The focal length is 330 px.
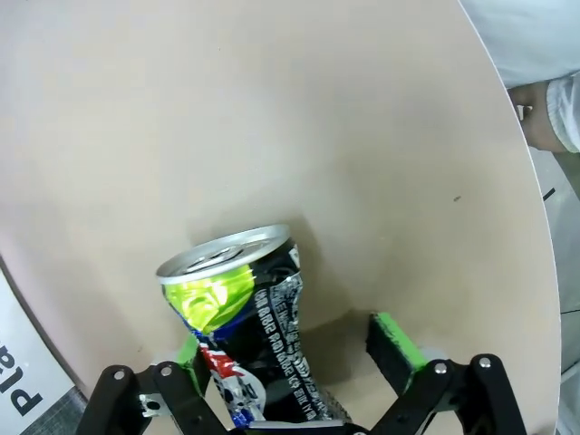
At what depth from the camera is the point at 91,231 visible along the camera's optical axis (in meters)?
0.150

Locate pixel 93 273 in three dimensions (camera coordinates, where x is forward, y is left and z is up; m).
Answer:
(0.155, 0.107, -0.026)

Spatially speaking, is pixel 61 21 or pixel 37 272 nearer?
pixel 61 21

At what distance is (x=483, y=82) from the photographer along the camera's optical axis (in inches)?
4.77

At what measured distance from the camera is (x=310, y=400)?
3.98 inches

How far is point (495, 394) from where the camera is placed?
0.074m

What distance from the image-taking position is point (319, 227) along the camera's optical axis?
0.462ft

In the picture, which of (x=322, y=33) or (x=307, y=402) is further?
(x=322, y=33)

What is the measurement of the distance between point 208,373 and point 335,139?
0.349 ft

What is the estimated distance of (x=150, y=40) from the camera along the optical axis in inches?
5.03

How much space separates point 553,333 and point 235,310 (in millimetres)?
184

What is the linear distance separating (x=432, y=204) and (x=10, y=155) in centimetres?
23.9

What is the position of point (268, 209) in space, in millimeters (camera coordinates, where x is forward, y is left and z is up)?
(141, 9, 7)

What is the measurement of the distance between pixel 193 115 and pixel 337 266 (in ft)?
0.304

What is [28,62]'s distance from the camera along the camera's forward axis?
13.3cm

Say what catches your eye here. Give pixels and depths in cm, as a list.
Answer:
- tan table (272,109): 13.2 cm

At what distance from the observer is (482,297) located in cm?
14.2

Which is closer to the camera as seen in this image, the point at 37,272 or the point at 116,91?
the point at 116,91
